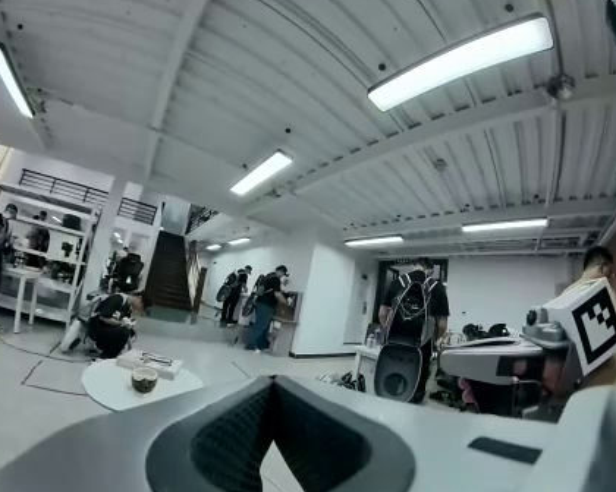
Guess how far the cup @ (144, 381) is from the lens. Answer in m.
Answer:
0.541 metres
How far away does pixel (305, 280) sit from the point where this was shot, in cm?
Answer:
441.6 centimetres
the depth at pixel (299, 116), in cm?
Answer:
212.7 centimetres
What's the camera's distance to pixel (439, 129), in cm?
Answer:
182.5 centimetres
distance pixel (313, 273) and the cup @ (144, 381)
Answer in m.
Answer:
3.996 metres
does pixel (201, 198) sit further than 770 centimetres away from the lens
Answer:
no
